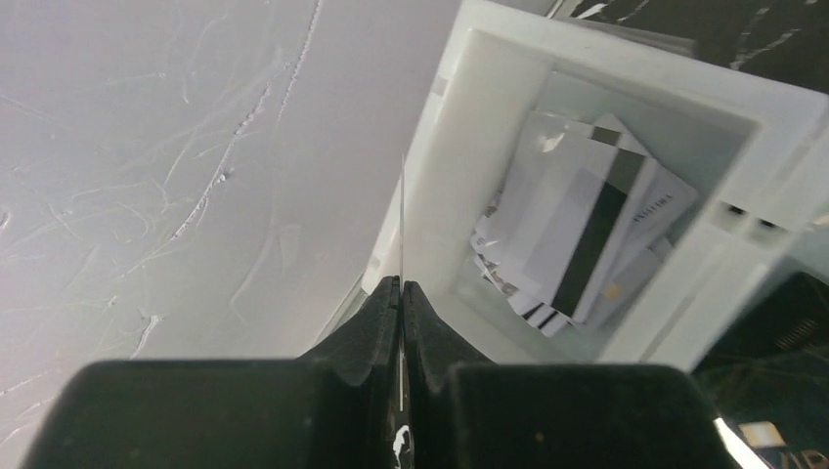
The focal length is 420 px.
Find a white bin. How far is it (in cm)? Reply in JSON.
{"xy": [729, 126], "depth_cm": 12.1}
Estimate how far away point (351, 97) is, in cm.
22.2
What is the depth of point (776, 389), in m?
0.165
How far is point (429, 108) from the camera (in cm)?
17.8
